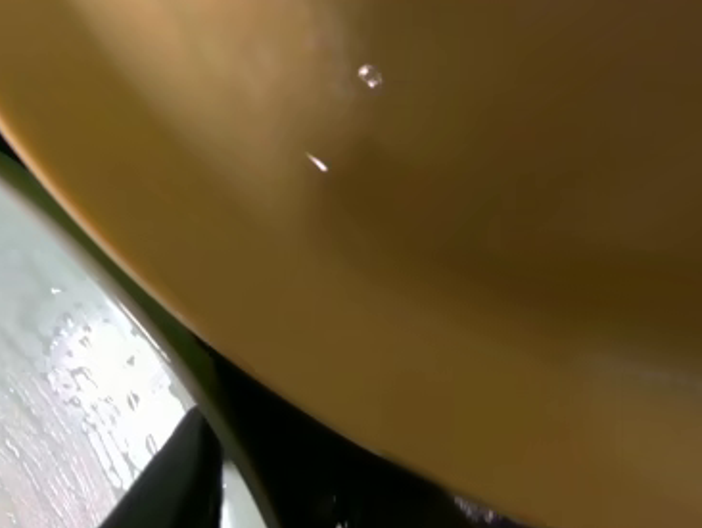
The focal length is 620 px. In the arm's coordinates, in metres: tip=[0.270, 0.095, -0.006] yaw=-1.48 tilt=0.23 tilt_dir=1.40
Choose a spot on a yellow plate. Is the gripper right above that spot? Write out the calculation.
Yellow plate: at (486, 189)
Spot straight below the gripper: (263, 452)
Gap right in the image ≈ 0.027 m
Gap up in the image ≈ 0.043 m
Image right, in the arm's axes = (cos(yaw), sin(yaw)) = (cos(-1.48), sin(-1.48)) = (0.091, -0.996)
Image up, in the arm's axes = (-sin(yaw), cos(yaw)) = (0.996, 0.091)
Move = gap right · image right + gap up · image up = 0.027 · (0.091, -0.996) + 0.043 · (0.996, 0.091) = (0.045, -0.023) m
Goal = tip + move = (0.270, 0.095) + (0.045, -0.023) = (0.315, 0.072) m
Length of the move = √(0.045² + (-0.023)²) = 0.051 m
Lined up (within 0.02 m)? 0.051 ≥ 0.02, so no
